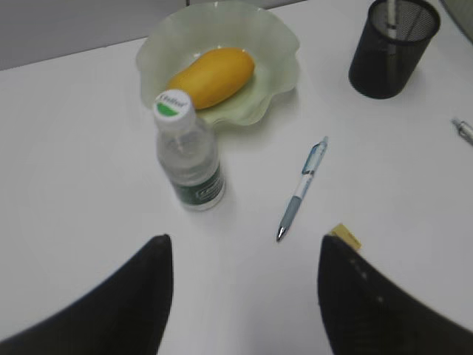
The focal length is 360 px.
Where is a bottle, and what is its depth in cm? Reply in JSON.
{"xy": [188, 154], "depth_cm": 32.4}
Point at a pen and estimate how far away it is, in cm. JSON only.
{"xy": [318, 151], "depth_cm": 44.7}
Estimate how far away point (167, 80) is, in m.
0.491
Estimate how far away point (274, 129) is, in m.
0.473
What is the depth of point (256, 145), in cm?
46.4
